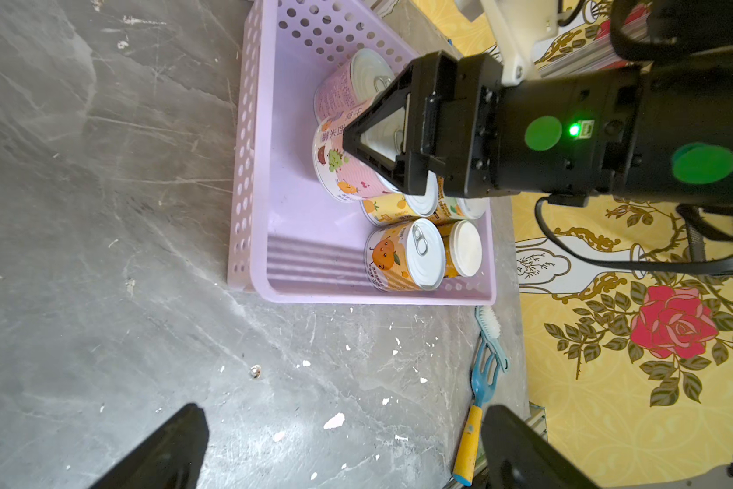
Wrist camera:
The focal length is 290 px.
Sideways, where's the pink-labelled can seen at (x=362, y=77) compared to the fingertips?
a) left 1 inch
b) right 1 inch
=> b)
Is the gap between the fingertips and the basket seen at (x=299, y=234) smaller than 10 inches?
a) Yes
b) No
=> a)
How far forward is the pink-labelled can seen at (x=362, y=77), measured from the fingertips along where the gripper points?
a) 22 inches
b) 11 inches
c) 5 inches
d) 3 inches
=> b)
In the gripper's frame of reference, is the pink-labelled can seen at (x=362, y=77) up or down from the jaws' axis, and how much?
a) up 4 inches
b) down 4 inches
=> a)
